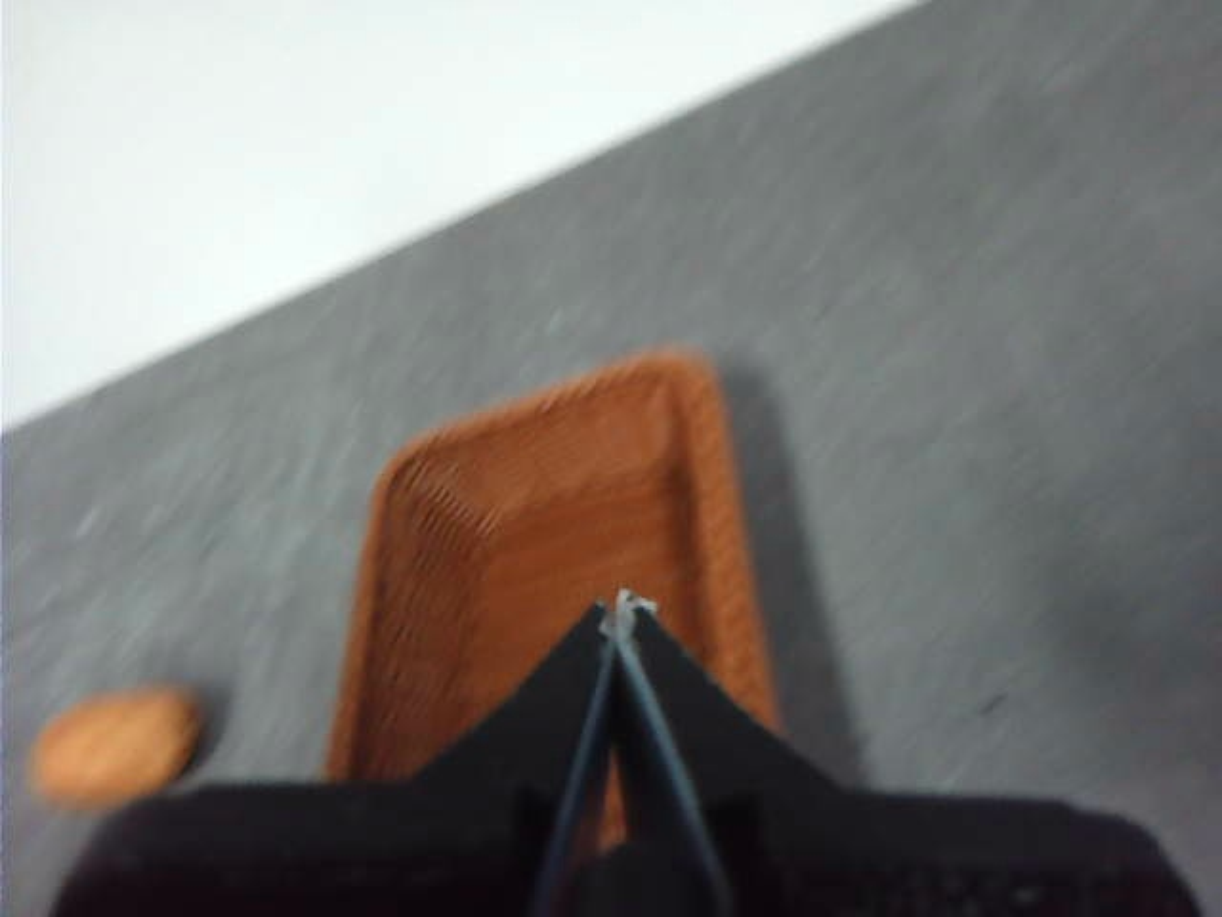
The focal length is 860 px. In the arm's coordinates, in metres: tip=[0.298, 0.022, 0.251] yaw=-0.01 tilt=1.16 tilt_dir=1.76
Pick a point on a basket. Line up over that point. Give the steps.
Basket: at (556, 518)
Spot straight below the gripper: below the image
Error right in the image: about -0.137 m
Error up in the image: about 0.221 m
Image right, in the arm's axes = (cos(yaw), sin(yaw)) = (cos(-0.01), sin(-0.01)) = (1.000, -0.010)
Image up, in the arm's axes = (-sin(yaw), cos(yaw)) = (0.010, 1.000)
Move = error right * image right + error up * image up = -0.137 * (1.000, -0.010) + 0.221 * (0.010, 1.000) = (-0.135, 0.222) m
Target = tip + move = (0.298, 0.022) + (-0.135, 0.222) = (0.163, 0.244) m
Distance to move = sqrt((-0.135)^2 + 0.222^2) = 0.260 m
Lined up to begin with (within 0.02 m)? 0.260 >= 0.02, so no
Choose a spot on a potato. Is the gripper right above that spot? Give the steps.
Potato: at (115, 747)
Spot straight below the gripper: below the image
Error right in the image: about -0.380 m
Error up in the image: about 0.124 m
Image right, in the arm's axes = (cos(yaw), sin(yaw)) = (cos(-0.01), sin(-0.01)) = (1.000, -0.010)
Image up, in the arm's axes = (-sin(yaw), cos(yaw)) = (0.010, 1.000)
Move = error right * image right + error up * image up = -0.380 * (1.000, -0.010) + 0.124 * (0.010, 1.000) = (-0.379, 0.128) m
Target = tip + move = (0.298, 0.022) + (-0.379, 0.128) = (-0.081, 0.150) m
Distance to move = sqrt((-0.379)^2 + 0.128^2) = 0.400 m
Lined up (within 0.02 m)? 0.400 >= 0.02, so no
